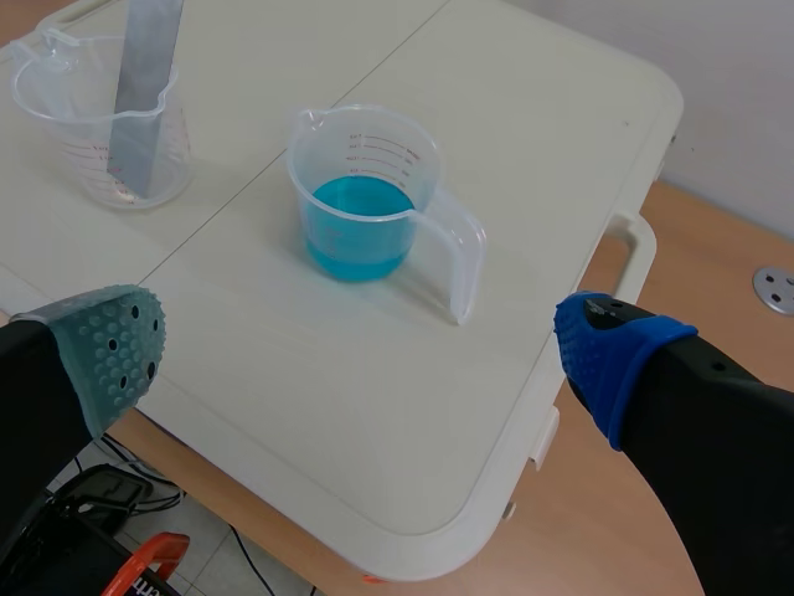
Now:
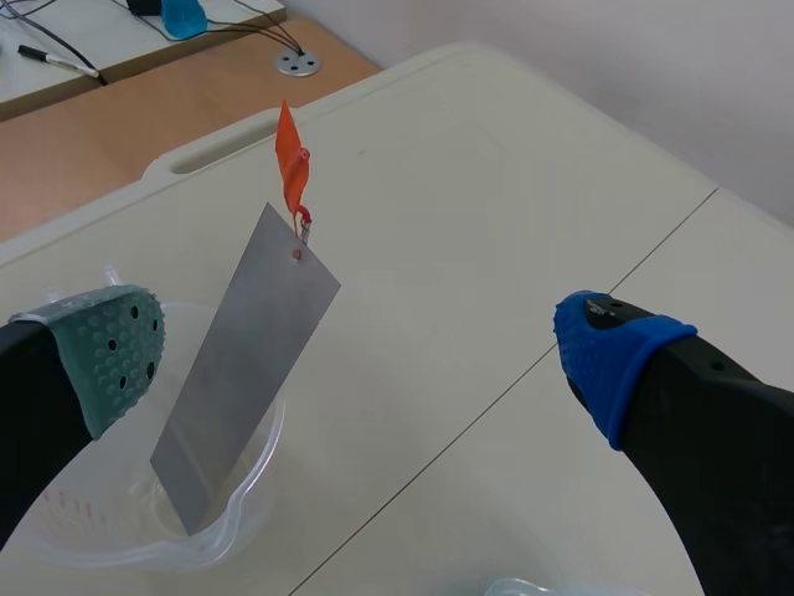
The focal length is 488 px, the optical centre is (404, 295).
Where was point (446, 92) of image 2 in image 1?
out of view
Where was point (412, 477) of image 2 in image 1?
[276, 155]
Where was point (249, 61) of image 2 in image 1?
out of view
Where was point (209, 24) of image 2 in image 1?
out of view
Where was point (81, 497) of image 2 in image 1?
[62, 202]
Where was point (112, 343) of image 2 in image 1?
on the gripper
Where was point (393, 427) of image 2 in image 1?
[259, 135]
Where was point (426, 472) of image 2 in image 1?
[284, 152]
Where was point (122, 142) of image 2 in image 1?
out of view
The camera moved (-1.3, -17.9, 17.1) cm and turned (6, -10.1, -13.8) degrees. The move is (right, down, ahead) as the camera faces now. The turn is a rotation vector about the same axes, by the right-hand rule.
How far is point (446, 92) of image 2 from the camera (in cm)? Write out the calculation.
In image 1: out of view, so can't triangulate
Estimated depth ≈ 42.0 cm
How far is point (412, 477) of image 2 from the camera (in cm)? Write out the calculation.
In image 1: (276, 155)
Lens distortion: small
Without the rotation = (276, 155) rotated by (-6, 10.1, 13.8) degrees = (395, 196)
Disparity in y = 196 - 477 = -281 px
Pixels from centre = 196 - 295 = -99 px
Depth = (focal length * move down - pixels from centre * move ahead) / disparity = (488 * (-17.9) - (-99) * 17.1) / (-281) = (-8735.2 - (-1692.9)) / (-281) = -7042.3 / (-281) = 25.1 cm
